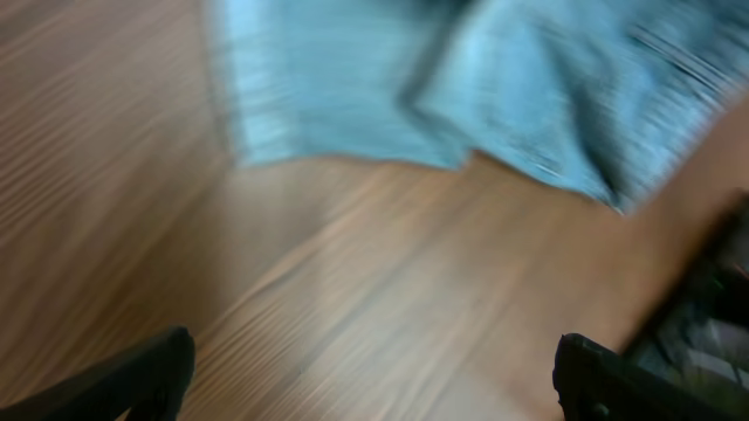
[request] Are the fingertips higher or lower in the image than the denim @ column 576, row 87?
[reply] In the image, the fingertips appear lower than the denim @ column 576, row 87.
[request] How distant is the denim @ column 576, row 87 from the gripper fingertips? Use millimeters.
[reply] It's 373 mm.
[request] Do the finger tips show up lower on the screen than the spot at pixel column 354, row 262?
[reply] Yes.
